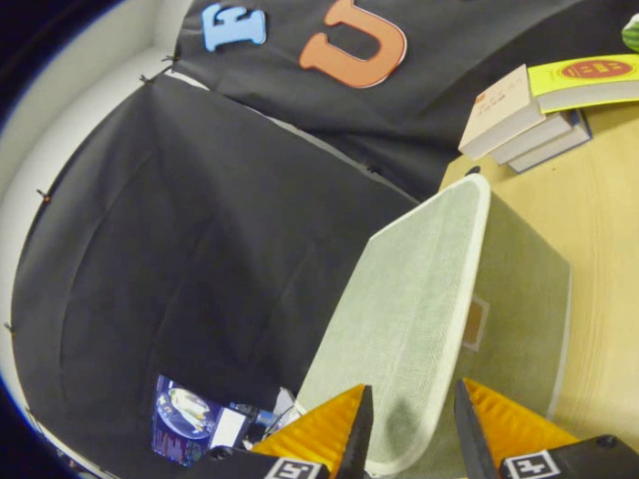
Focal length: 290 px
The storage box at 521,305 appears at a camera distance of 7.2 in.
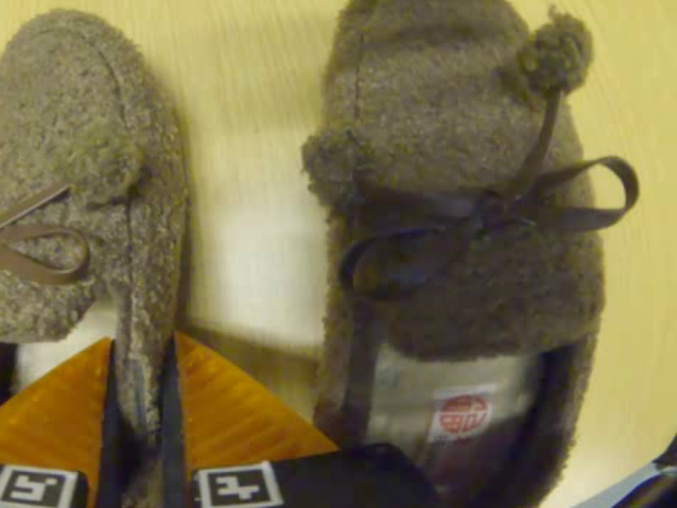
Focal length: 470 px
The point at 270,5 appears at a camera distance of 7.0 in.
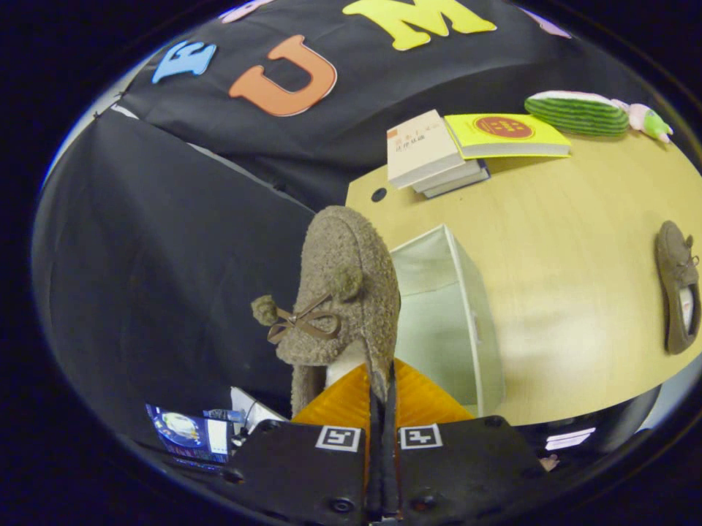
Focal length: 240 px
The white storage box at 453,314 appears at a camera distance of 14.9 in.
